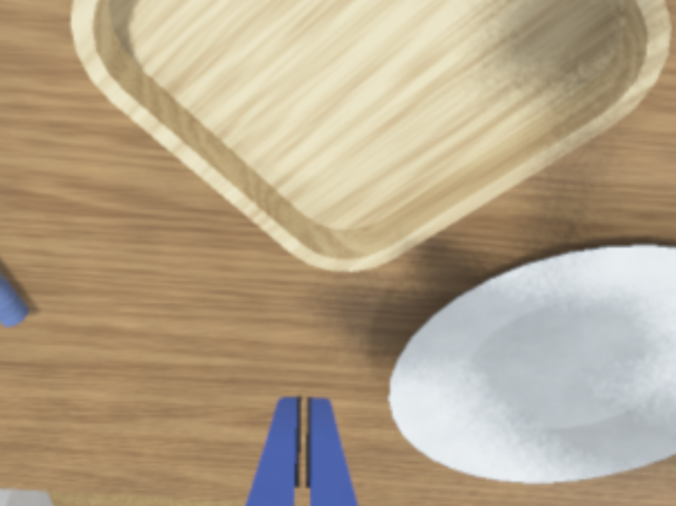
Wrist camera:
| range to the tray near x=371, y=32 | 220 millimeters |
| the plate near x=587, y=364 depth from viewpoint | 337 millimeters |
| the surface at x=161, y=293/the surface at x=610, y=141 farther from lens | the surface at x=161, y=293 |
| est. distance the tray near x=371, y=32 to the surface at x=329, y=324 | 152 millimeters |
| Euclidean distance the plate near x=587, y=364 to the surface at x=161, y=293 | 225 millimeters |
